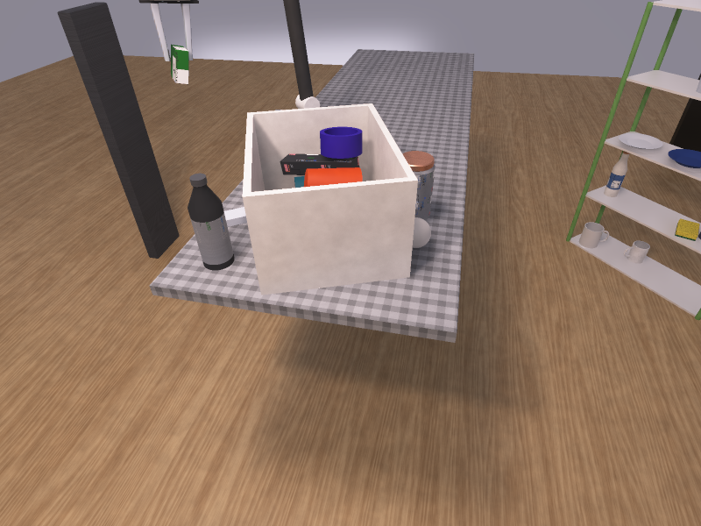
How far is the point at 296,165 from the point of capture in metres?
1.037

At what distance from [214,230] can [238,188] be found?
367 millimetres

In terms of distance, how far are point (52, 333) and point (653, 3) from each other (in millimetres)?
2733

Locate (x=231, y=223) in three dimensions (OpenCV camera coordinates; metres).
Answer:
(-0.284, -0.093, 1.065)

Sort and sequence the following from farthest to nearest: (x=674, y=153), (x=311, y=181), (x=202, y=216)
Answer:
(x=674, y=153)
(x=311, y=181)
(x=202, y=216)

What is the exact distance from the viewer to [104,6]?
1.751m

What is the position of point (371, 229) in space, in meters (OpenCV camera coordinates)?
(0.038, -0.062, 0.821)

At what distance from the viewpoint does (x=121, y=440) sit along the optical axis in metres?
1.508

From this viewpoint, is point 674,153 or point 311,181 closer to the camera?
point 311,181

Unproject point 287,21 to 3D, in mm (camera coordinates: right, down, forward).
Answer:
(-166, -641, 1183)

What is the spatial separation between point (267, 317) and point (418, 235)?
116.7 centimetres

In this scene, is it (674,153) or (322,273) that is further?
(674,153)

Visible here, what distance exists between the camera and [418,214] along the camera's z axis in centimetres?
104.3

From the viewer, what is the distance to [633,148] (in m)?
1.943

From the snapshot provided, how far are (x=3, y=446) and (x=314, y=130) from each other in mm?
1489

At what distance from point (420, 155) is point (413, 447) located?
38.12 inches

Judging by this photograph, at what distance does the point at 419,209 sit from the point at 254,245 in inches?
16.38

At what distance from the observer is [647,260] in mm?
2200

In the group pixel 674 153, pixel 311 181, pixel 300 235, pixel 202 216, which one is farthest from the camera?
pixel 674 153

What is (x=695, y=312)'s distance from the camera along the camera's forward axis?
1917 millimetres

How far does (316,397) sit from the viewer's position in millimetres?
1627

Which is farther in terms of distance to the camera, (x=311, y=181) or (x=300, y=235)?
(x=311, y=181)

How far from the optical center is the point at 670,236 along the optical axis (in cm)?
189.3
